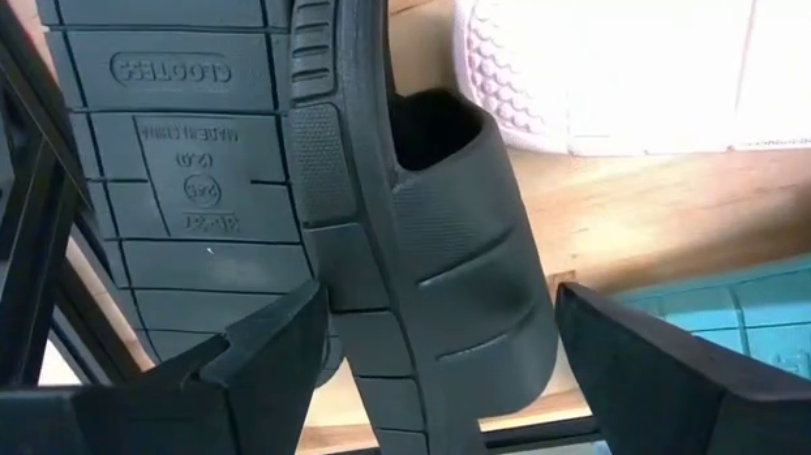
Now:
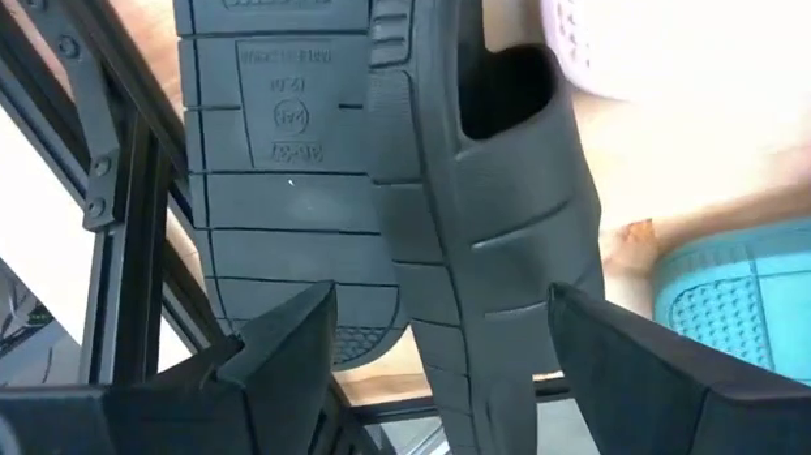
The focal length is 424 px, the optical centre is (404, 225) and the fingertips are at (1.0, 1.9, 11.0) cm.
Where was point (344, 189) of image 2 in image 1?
[264, 256]
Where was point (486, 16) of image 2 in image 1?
[395, 64]
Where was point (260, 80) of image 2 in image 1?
[164, 155]
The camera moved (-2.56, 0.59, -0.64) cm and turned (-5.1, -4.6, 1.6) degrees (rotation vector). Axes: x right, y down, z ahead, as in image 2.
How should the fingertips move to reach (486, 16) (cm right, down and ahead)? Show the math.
Match in image 1: (395, 64)
Lens distortion: small
With the camera's turn undone = (395, 64) rotated by (5.1, 4.6, -1.6) degrees = (424, 19)
Parallax in x = 424 - 486 = -62 px
Pixels from centre = 424 - 404 = 20 px
Depth = (focal length * move right - pixels from centre * move ahead) / parallax = (424 * (-2.56) - 20 * (-0.64)) / (-62) = (-1085.44 - (-12.8)) / (-62) = -1072.64 / (-62) = 17.3 cm
Right of the camera = (x - centre x) * depth / focal length = (486 - 404) * 17.3 / 424 = 3.3 cm
Down from the camera = (y - centre y) * depth / focal length = (16 - 225) * 17.3 / 424 = -8.5 cm
From the fingertips = (right, down, depth) - fingertips = (3.3, -8.5, 17.3) - (1.0, 1.9, 11.0) = (2.3, -10.4, 6.3) cm
Would the fingertips close on that exact spot? no
